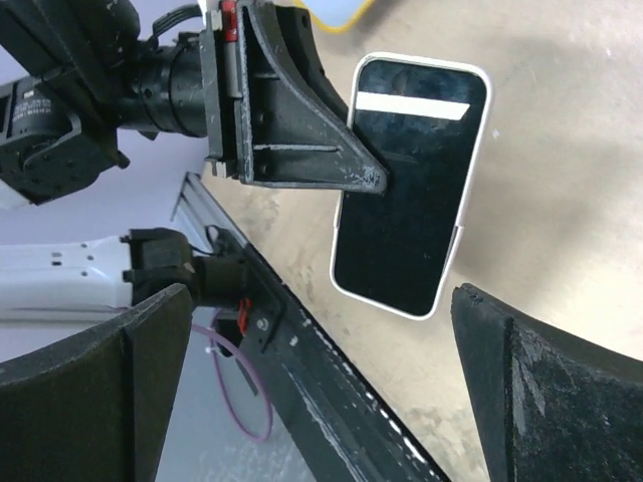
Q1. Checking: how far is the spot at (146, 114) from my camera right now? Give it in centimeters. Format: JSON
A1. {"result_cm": 26.6}

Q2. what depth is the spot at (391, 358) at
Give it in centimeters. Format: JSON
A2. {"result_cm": 36.6}

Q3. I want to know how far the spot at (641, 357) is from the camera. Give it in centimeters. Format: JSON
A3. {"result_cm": 23.0}

